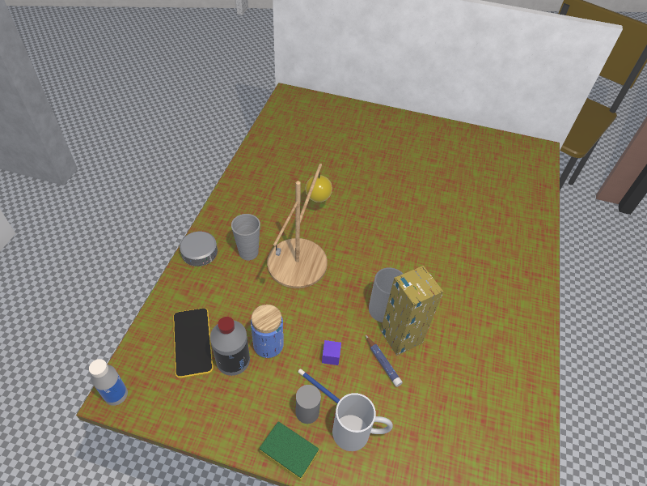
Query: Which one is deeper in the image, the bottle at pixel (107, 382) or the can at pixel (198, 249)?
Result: can
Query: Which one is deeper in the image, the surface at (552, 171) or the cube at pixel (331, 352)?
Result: surface at (552, 171)
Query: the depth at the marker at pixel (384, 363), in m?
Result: 1.072
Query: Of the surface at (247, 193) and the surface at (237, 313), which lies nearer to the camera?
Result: surface at (237, 313)
